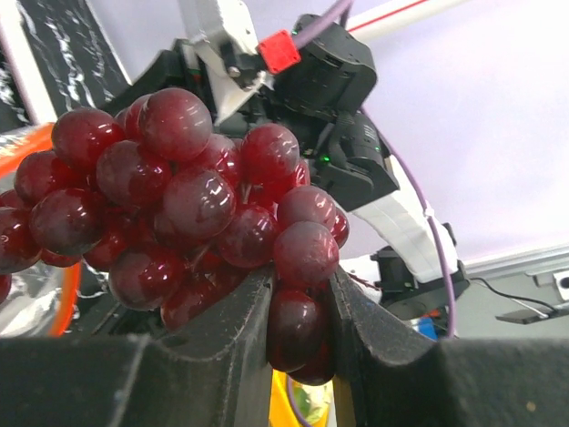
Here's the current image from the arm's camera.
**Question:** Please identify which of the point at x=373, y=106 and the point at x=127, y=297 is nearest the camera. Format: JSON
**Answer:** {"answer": "point at x=127, y=297"}

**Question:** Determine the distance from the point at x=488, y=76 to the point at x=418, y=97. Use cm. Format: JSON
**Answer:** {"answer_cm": 11.6}

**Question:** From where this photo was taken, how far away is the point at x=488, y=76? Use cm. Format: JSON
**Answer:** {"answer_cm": 63.1}

